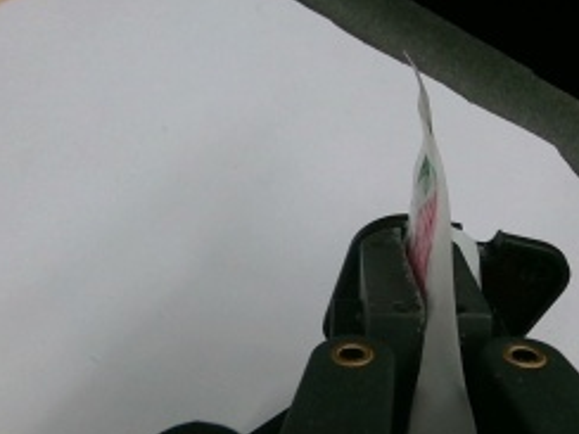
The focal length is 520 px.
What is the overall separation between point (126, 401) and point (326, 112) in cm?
23.8

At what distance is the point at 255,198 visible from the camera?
1.127 feet

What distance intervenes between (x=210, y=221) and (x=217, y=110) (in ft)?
0.30

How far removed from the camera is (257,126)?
1.232ft

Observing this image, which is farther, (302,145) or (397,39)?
(397,39)

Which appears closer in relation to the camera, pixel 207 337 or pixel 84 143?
pixel 207 337

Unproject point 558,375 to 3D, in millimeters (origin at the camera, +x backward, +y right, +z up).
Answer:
(-63, 36, -21)

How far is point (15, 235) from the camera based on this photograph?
311 millimetres

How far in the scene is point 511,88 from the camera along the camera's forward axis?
4.604 feet

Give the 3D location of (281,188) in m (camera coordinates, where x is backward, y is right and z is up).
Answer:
(-0.350, -0.004, 0.019)

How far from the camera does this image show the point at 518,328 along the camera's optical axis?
17.0 cm

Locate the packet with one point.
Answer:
(428, 207)

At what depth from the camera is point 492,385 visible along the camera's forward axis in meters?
0.07

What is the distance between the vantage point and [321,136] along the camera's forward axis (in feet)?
1.24

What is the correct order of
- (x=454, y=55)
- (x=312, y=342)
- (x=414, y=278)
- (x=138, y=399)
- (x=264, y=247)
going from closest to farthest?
(x=414, y=278), (x=138, y=399), (x=312, y=342), (x=264, y=247), (x=454, y=55)

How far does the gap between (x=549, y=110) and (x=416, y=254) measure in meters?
1.49

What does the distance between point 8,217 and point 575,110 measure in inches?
59.03

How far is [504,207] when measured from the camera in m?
0.36
